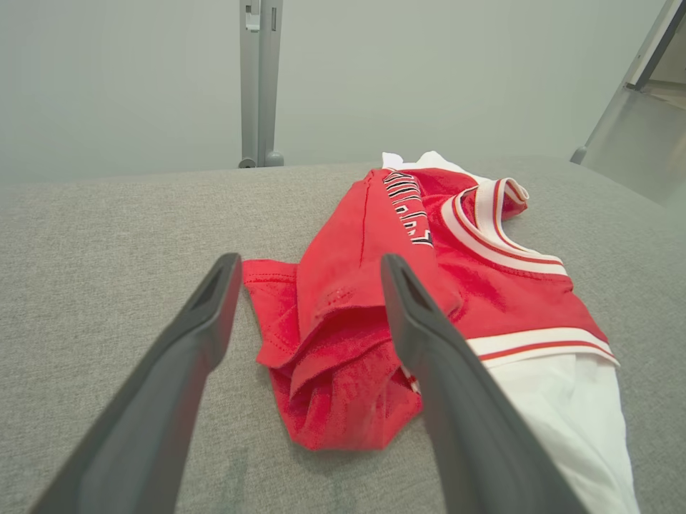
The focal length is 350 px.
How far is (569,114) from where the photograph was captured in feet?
3.274

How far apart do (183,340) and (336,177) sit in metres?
0.359

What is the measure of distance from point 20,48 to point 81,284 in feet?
1.579

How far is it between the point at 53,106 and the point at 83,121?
0.151ft

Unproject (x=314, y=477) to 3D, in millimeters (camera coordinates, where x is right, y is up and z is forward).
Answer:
(-14, -104, 166)

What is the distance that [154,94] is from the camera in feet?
1.788

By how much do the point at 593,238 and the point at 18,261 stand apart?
52.6cm

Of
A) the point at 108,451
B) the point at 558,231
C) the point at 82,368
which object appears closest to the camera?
the point at 108,451

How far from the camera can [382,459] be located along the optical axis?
0.179 m

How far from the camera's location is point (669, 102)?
335.7 cm

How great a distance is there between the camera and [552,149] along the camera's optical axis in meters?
1.061

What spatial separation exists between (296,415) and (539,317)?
178 mm

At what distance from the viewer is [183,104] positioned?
57.5 cm

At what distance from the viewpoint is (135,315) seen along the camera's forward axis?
0.206m

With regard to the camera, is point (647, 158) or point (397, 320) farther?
point (647, 158)

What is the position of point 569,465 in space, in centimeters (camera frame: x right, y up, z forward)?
(10.8, -10.0, 17.8)

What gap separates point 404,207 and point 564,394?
0.153 metres

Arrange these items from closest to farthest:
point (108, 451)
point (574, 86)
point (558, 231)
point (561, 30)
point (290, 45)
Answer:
point (108, 451)
point (558, 231)
point (290, 45)
point (561, 30)
point (574, 86)

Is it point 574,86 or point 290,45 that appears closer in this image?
point 290,45

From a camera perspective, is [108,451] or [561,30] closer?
[108,451]

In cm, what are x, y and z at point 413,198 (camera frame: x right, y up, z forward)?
(5.5, 4.6, 28.5)

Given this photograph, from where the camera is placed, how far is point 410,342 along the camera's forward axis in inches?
3.31

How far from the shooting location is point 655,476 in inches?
8.34
